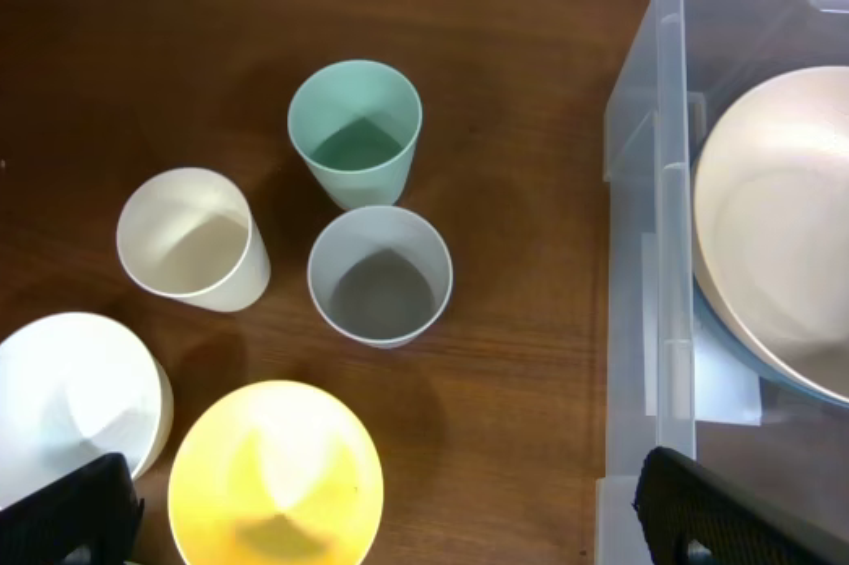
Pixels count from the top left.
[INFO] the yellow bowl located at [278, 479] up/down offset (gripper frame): 18 centimetres down
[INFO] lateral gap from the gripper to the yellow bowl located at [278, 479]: 7 centimetres to the left
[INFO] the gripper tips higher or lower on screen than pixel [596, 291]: lower
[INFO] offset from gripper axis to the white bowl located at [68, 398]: 22 centimetres to the left; 15 centimetres down
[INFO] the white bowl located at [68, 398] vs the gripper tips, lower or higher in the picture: higher
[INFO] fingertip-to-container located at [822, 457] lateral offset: 27 centimetres to the right
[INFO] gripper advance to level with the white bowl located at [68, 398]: 22 centimetres
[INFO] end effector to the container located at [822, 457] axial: 18 centimetres
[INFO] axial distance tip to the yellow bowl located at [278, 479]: 18 centimetres
